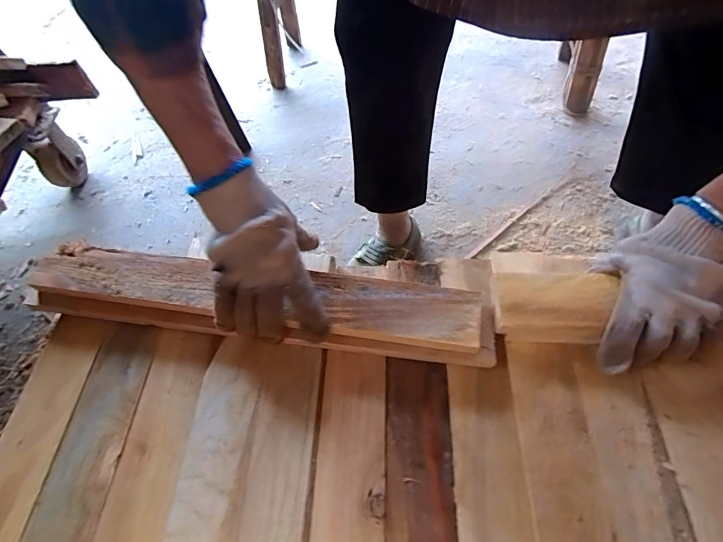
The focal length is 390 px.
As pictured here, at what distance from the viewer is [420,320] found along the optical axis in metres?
0.386

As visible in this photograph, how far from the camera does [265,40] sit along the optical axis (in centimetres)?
102.3

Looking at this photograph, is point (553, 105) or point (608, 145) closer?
point (608, 145)

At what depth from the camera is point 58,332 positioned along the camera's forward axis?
0.439 m

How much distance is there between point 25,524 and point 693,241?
646 mm

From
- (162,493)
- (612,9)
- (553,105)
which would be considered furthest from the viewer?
(553,105)

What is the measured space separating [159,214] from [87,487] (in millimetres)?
667

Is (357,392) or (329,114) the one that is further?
(329,114)

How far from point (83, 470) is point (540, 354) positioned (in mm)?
458

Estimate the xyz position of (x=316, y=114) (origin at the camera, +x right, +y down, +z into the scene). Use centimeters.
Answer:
(-12.3, -42.9, 106.3)

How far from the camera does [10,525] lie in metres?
0.343

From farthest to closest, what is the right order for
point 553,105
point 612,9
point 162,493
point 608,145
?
point 553,105
point 608,145
point 612,9
point 162,493

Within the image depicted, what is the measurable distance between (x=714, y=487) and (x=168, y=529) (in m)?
0.466

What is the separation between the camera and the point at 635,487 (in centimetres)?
33.1

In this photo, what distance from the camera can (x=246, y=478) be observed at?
0.352 m

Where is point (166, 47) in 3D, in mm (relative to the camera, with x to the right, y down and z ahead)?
(-145, -167, 289)

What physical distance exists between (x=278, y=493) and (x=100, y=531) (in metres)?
0.156

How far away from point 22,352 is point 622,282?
95.7cm

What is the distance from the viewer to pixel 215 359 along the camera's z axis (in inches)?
16.23

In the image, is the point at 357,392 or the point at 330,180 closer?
the point at 357,392

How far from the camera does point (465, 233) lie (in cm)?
79.8

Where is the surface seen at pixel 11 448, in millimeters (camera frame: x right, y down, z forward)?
(-339, 172, 375)

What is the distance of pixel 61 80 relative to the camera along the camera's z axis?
74.9 centimetres
